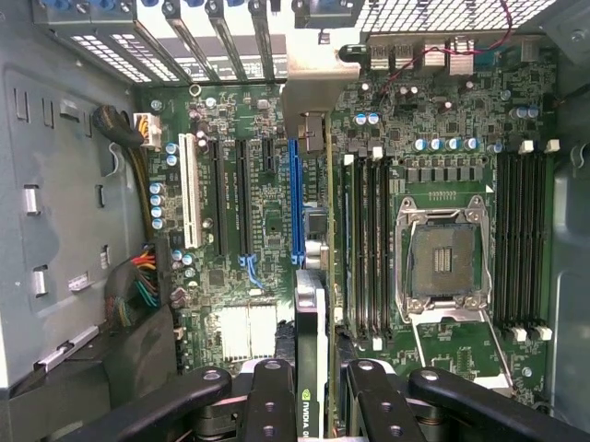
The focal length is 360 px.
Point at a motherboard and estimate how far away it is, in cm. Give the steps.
Position in the image: (437, 151)
Opposite edges: (154, 216), (549, 227)
Size in pixels = sqrt((549 - 154)**2 + (227 - 216)**2) = 395 px
Real size ~ 31.6 cm
Distance = focal length * real size / size in pixels = 360 * 31.6 / 395 = 28.8 cm
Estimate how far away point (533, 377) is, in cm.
30.5
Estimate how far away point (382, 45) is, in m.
0.258
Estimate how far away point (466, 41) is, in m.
0.248
